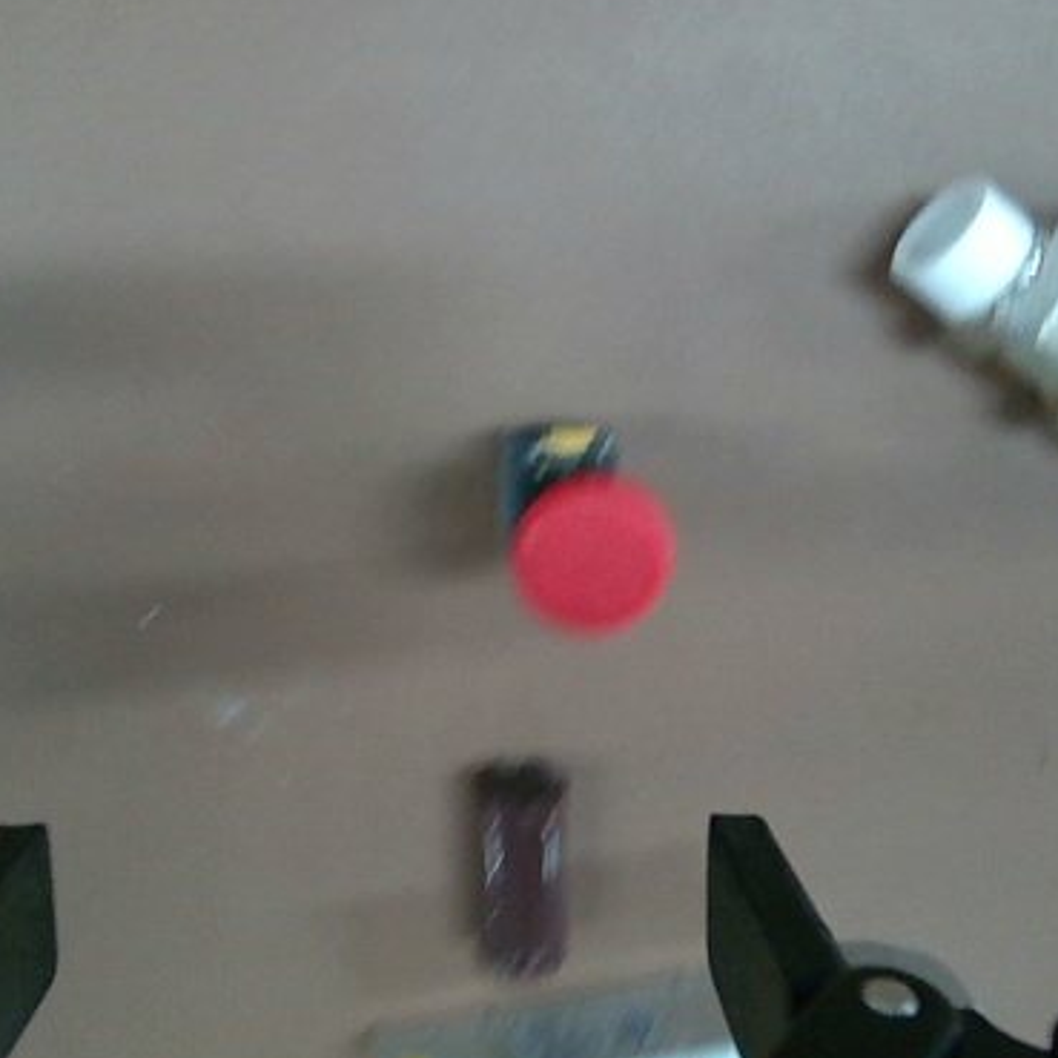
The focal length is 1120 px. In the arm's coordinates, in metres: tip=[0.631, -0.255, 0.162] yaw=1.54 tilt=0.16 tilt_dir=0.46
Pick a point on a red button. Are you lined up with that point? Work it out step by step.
Red button: pixel (594, 551)
Going straight down, the gripper lands at: (378, 503)
Gap right in the picture ≈ 0.051 m
Gap up in the picture ≈ 0.008 m, after correcting for the viewing angle (in raw pixels, the point is below the landing spot)
Picture right, in the arm's axes = (cos(yaw), sin(yaw)) = (cos(1.54), sin(1.54)) = (0.031, 1.000)
Picture up, in the arm's axes = (-sin(yaw), cos(yaw)) = (-1.000, 0.031)
Move = gap right · picture right + gap up · picture up = 0.051 · (0.031, 1.000) + 0.008 · (-1.000, 0.031) = (-0.006, 0.051) m
New position = tip + move = (0.631, -0.255) + (-0.006, 0.051) = (0.625, -0.204) m
Length of the move = √((-0.006)² + 0.051²) = 0.051 m
Lined up (within 0.02 m)? 0.051 ≥ 0.02, so no
